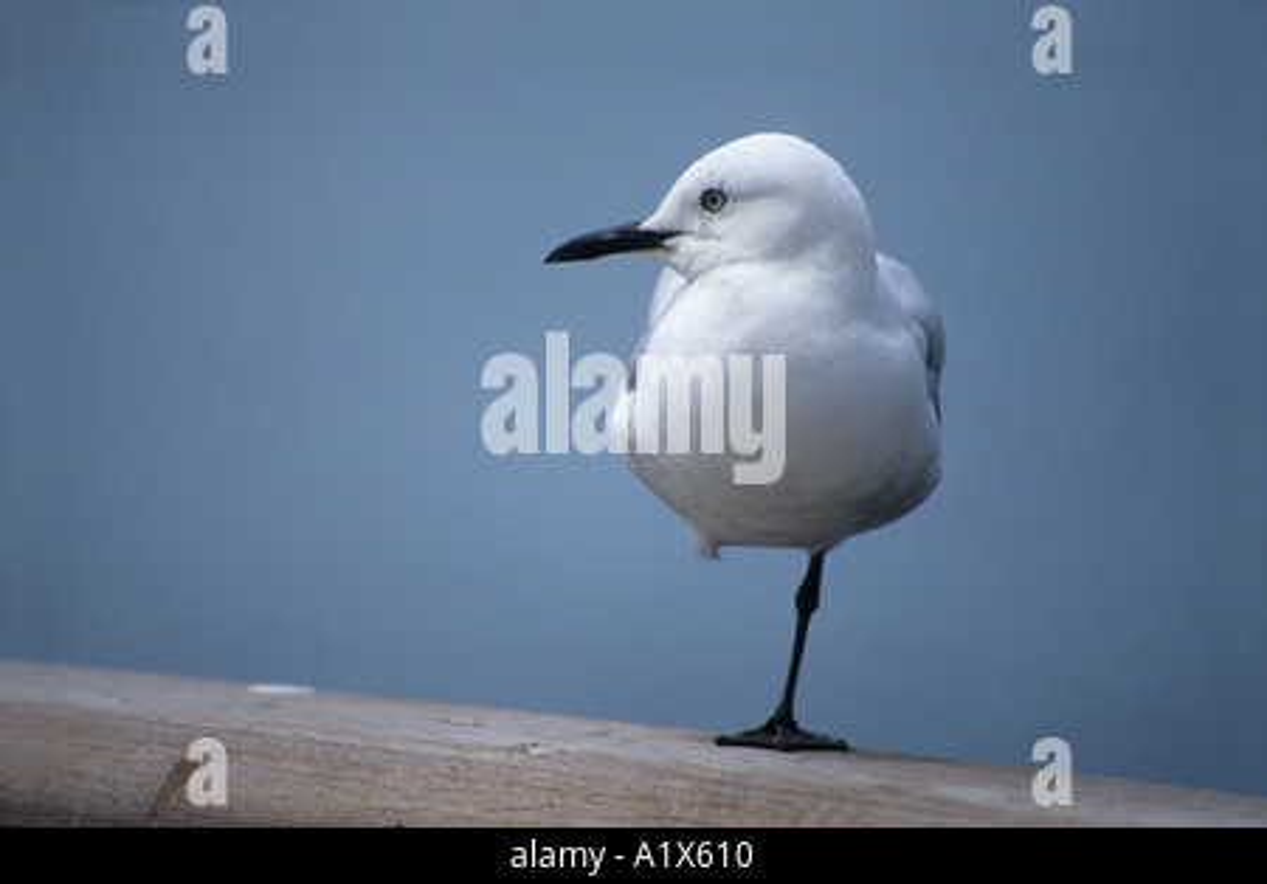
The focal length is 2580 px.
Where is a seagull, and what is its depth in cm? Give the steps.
Pixel: (829, 336)
Edge pixels: (750, 139), (846, 747)
Size in the image = sqrt((846 - 750)**2 + (747 - 139)**2) = 616 px
Actual size ~ 20.5 cm
Distance from the camera = focal length * actual size / size in the image = 2580 * 20.5 / 616 = 85.9 cm
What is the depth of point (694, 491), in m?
0.87
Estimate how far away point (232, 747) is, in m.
0.84
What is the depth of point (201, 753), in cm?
83.2
